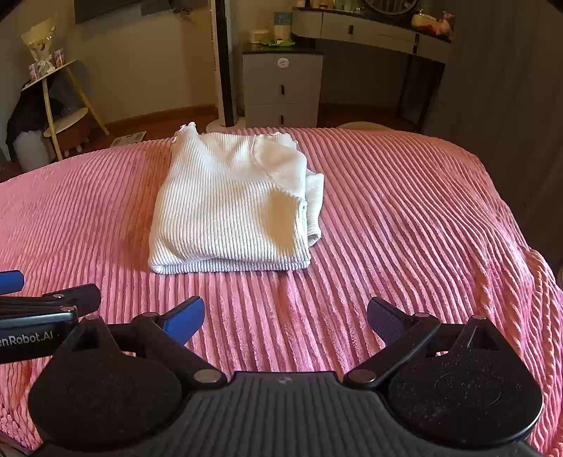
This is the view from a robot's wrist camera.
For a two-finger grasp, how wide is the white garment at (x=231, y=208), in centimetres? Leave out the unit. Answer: 20.6
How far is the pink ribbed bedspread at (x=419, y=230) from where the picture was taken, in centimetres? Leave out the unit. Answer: 31.4
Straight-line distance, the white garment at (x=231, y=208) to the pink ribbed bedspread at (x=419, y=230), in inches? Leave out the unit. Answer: 9.4
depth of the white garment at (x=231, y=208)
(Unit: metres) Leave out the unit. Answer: 0.295
